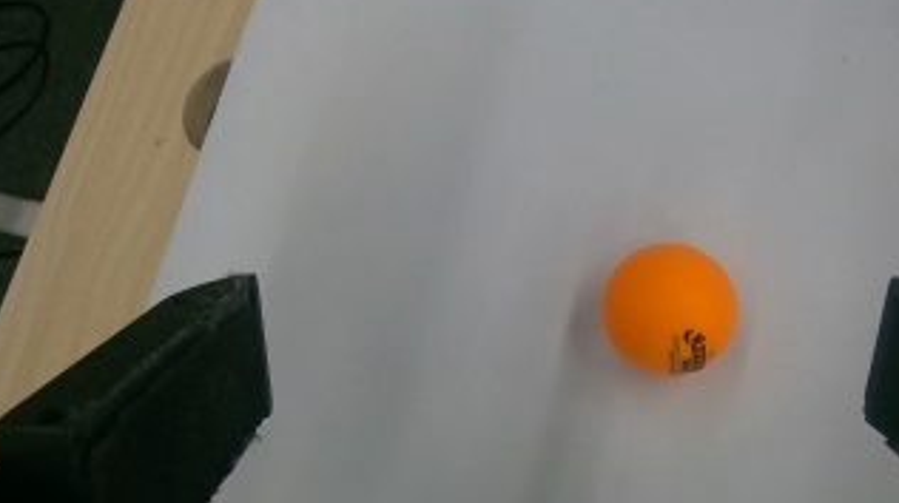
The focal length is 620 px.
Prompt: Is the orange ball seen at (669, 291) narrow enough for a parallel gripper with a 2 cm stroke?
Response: no

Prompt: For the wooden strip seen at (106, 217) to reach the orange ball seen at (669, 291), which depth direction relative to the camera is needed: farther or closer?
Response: closer

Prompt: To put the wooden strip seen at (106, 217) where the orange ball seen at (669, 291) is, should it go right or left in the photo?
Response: right

